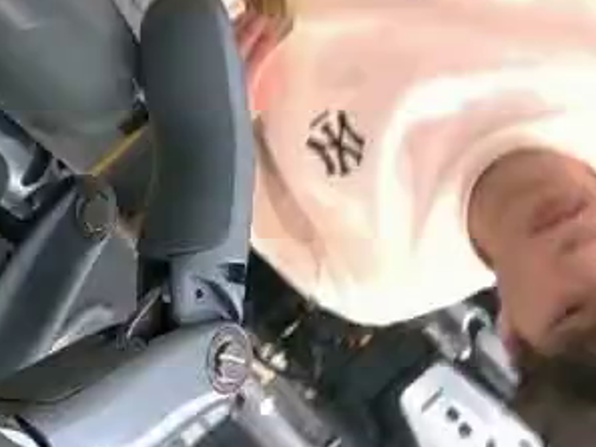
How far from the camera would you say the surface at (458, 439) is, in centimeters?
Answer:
~198.1 cm
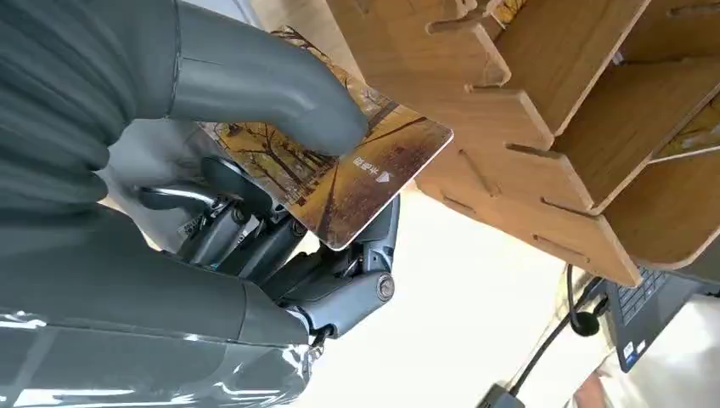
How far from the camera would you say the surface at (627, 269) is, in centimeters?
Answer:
~12.8 cm
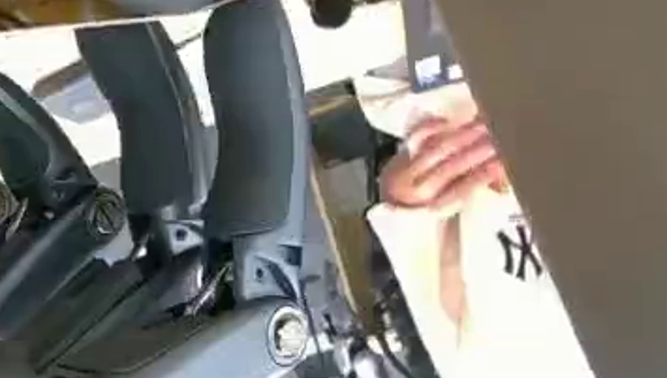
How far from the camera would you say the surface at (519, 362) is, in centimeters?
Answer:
~91.5 cm
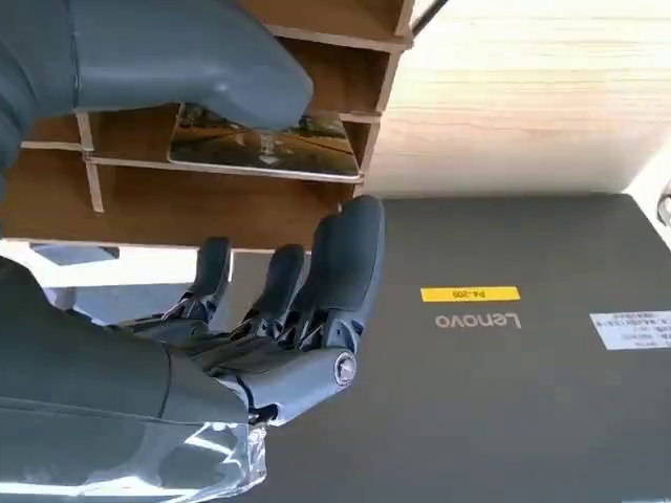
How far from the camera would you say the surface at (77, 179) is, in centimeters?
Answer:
~17.7 cm
